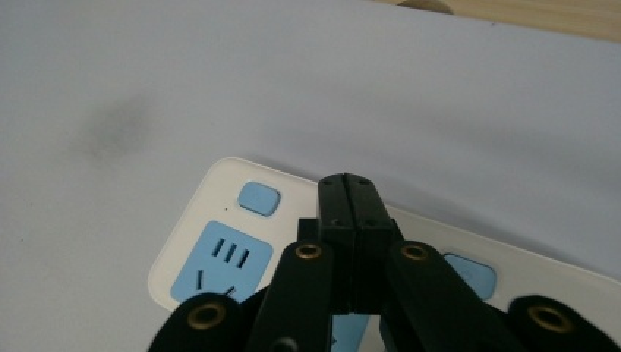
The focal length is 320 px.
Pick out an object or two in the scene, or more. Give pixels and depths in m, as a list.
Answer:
- blue socket (220, 260): 0.129 m
- strip (211, 192): 0.144 m
- small blue button (259, 198): 0.137 m

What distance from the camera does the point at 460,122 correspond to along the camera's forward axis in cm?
16.4

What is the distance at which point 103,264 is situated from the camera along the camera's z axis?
0.570 ft

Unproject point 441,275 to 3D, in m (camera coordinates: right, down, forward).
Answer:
(0.025, 0.019, 0.061)

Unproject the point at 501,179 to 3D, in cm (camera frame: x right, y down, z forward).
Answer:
(9.0, 0.2, 14.8)

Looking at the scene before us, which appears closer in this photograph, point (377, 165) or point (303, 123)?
point (377, 165)

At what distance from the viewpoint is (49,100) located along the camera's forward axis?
251mm

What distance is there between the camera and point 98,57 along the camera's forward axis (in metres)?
0.260

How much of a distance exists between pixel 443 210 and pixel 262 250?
8.5 cm

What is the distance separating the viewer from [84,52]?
10.56 inches

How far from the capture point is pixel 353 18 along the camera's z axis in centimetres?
21.3

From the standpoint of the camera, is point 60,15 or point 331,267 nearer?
point 331,267

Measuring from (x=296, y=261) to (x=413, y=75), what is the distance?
0.153 metres

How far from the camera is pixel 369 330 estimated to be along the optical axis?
0.104 m

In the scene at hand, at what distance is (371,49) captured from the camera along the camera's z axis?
0.198 meters

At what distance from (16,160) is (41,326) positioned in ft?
0.426

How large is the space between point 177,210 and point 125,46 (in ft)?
0.552

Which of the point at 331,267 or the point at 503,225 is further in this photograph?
the point at 503,225
